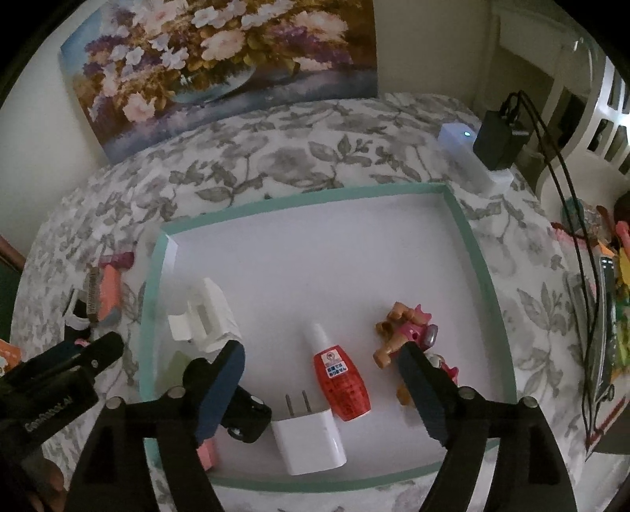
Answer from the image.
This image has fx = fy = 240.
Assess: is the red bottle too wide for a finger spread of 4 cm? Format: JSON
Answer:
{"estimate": false}
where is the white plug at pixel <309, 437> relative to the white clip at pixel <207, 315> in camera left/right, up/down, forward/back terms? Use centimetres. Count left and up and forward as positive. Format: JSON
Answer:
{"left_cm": -7.8, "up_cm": -7.3, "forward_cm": -3.8}
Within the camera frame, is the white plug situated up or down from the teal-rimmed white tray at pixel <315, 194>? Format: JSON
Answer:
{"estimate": "down"}
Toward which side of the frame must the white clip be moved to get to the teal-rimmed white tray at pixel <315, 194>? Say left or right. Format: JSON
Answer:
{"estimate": "right"}
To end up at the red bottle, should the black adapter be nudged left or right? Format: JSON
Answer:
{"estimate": "left"}
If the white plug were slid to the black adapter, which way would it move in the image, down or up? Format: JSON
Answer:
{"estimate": "up"}
